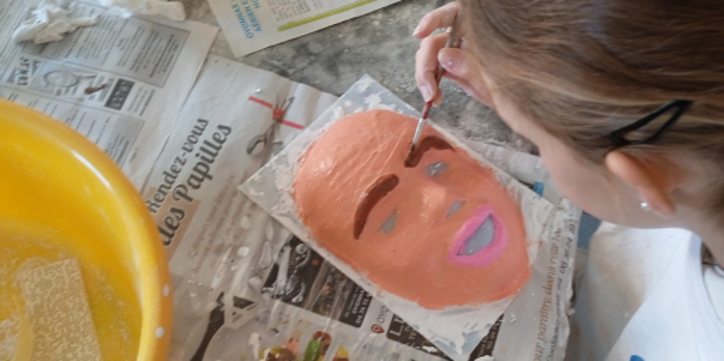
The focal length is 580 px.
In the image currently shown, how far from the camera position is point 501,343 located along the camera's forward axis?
68 cm

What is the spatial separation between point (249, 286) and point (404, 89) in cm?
36

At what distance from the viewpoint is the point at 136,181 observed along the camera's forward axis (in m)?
0.78

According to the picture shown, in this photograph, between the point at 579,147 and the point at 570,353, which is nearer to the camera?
the point at 579,147

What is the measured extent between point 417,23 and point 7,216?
0.63 metres

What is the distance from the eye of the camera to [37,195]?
710mm

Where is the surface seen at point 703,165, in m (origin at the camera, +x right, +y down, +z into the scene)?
(0.22, -0.01, 0.35)

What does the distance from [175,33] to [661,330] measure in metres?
0.77

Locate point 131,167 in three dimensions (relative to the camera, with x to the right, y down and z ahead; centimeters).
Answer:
(-30, -2, 79)

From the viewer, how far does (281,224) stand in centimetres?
75

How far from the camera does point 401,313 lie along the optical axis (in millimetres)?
695

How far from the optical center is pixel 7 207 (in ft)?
2.45

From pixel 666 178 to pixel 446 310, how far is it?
38 cm

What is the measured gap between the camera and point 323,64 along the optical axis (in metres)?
0.88

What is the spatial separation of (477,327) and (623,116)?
420mm

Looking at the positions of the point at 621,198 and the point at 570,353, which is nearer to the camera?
the point at 621,198

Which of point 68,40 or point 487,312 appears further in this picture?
point 68,40

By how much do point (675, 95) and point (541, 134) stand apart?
0.37 ft

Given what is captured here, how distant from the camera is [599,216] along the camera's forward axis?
0.48 m

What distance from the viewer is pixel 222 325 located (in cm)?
68

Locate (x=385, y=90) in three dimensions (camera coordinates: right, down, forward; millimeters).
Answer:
(36, -132, 853)

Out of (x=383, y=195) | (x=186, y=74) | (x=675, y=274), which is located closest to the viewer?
(x=675, y=274)

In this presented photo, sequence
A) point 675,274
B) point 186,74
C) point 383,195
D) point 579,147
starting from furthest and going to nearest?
point 186,74, point 383,195, point 675,274, point 579,147
